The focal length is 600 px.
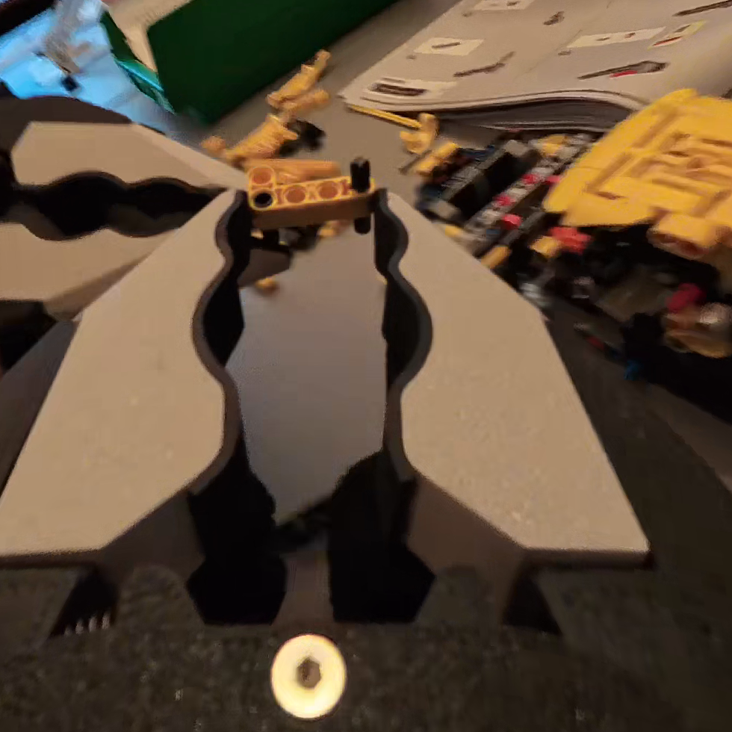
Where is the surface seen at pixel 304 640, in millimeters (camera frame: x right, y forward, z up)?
(-6, 57, -23)

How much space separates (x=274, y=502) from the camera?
240 millimetres

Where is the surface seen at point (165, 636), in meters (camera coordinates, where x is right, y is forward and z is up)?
(-0.018, 0.056, -0.022)

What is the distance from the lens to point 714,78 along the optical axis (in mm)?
271

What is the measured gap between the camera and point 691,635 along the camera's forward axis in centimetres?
6.4

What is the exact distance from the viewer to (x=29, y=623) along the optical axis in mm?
59

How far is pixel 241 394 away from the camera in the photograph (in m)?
0.282

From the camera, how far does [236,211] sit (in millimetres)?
118

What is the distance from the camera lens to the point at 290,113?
1.438ft

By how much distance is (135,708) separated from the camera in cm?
5.2

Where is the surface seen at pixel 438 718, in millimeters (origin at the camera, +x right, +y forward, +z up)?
(5, 53, -27)

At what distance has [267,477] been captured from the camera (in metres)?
0.248
